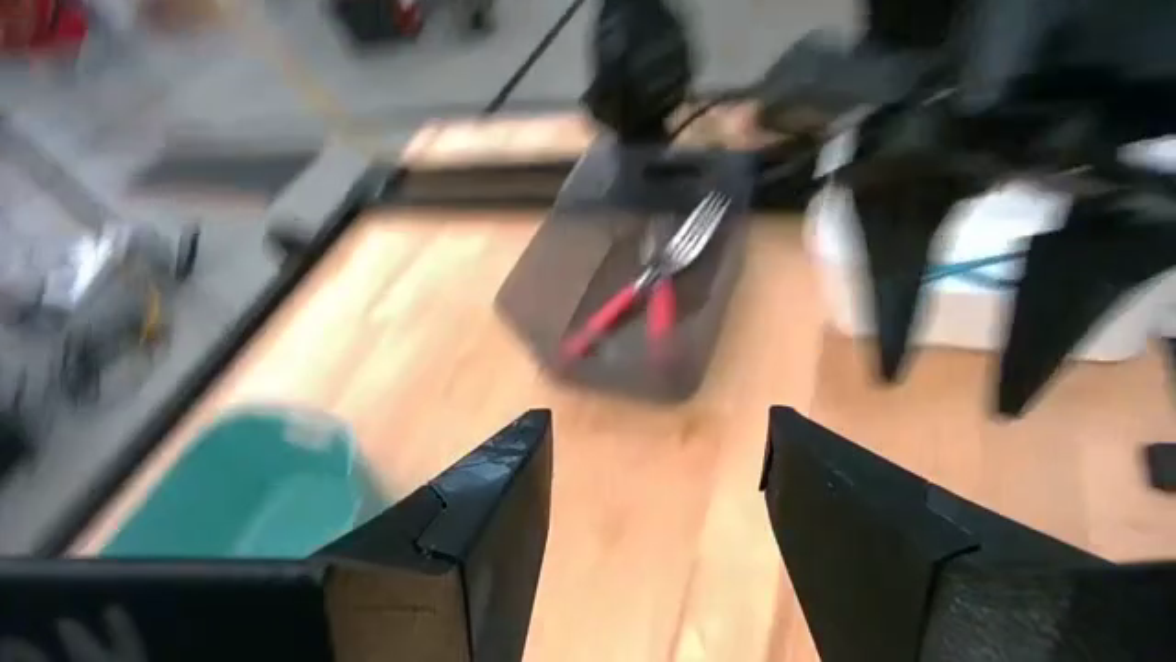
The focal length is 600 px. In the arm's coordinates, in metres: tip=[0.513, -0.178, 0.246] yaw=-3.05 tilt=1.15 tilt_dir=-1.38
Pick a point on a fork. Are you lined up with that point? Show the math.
Fork: pixel (688, 241)
Where the gripper would land if it went straight down: below the picture
Offset right in the picture ≈ 0.023 m
Offset up in the picture ≈ 0.341 m
Picture right, in the arm's axes = (cos(yaw), sin(yaw)) = (cos(-3.05), sin(-3.05)) = (-0.996, -0.091)
Picture up, in the arm's axes = (-sin(yaw), cos(yaw)) = (0.091, -0.996)
Move = offset right × picture right + offset up × picture up = 0.023 × (-0.996, -0.091) + 0.341 × (0.091, -0.996) = (0.008, -0.342) m
New position = tip + move = (0.513, -0.178) + (0.008, -0.342) = (0.521, -0.520) m
Distance to move = √(0.008² + (-0.342)²) = 0.342 m
Lined up (within 0.02 m)? 0.342 ≥ 0.02, so no
